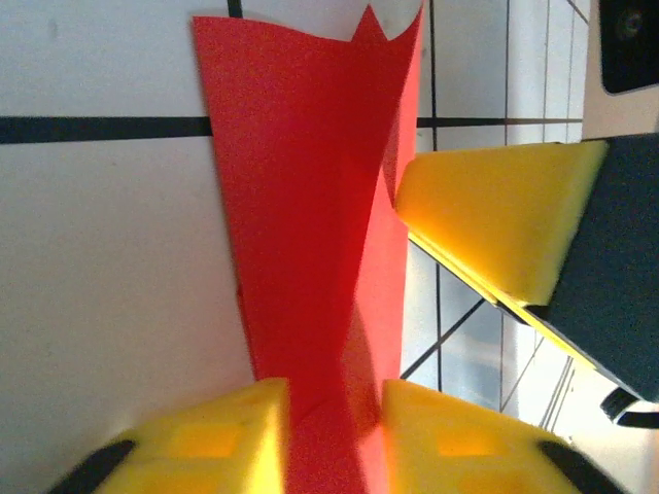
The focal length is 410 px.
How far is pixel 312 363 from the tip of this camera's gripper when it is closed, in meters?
0.022

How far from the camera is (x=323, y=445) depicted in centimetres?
11.6

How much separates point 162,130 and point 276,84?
0.106ft

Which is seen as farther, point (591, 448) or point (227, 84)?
point (591, 448)

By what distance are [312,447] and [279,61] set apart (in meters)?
0.103

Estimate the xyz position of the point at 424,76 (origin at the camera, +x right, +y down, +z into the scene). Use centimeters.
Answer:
(3.8, -6.7, 15.8)

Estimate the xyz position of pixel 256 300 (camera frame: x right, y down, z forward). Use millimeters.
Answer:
(-17, 12, 100)

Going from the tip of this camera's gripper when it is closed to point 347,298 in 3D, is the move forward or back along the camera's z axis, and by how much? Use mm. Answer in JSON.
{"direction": "forward", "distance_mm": 30}

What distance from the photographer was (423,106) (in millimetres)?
159

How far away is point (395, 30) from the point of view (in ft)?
0.456

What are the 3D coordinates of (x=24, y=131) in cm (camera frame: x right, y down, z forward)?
(-4.6, -1.8, 6.1)

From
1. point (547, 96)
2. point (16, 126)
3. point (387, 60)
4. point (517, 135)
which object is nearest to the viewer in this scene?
point (16, 126)

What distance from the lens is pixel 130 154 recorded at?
7.4 cm

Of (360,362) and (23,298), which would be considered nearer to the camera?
(23,298)

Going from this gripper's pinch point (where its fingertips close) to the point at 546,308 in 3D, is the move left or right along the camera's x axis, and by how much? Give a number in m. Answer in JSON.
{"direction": "right", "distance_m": 0.041}

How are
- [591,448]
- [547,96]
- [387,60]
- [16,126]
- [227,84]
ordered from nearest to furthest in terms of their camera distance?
1. [16,126]
2. [227,84]
3. [387,60]
4. [547,96]
5. [591,448]

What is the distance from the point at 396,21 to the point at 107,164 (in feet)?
0.368

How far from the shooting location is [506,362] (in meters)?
0.291

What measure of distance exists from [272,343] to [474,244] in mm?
55

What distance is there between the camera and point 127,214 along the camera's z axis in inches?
2.94

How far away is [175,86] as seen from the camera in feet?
0.261

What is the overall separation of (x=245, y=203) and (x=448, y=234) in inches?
1.83

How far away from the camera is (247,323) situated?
0.325ft

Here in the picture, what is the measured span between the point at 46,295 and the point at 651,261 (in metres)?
0.107

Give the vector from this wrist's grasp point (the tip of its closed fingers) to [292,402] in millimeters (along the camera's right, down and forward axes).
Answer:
(-11, 8, 17)

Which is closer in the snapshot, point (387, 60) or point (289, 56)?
point (289, 56)

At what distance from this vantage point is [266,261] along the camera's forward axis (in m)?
0.101
